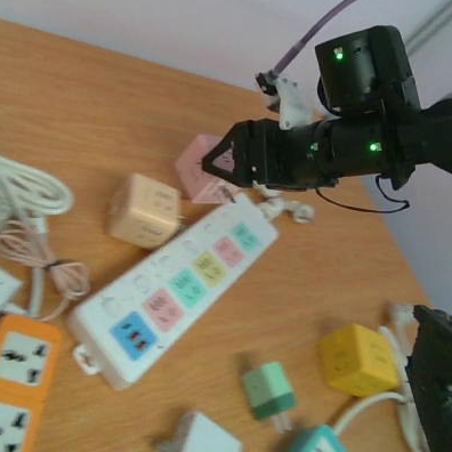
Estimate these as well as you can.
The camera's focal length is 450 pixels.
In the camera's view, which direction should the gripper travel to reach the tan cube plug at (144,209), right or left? left
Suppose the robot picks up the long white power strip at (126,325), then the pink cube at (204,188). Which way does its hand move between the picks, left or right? right
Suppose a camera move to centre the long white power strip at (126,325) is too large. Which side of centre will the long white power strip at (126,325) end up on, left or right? right
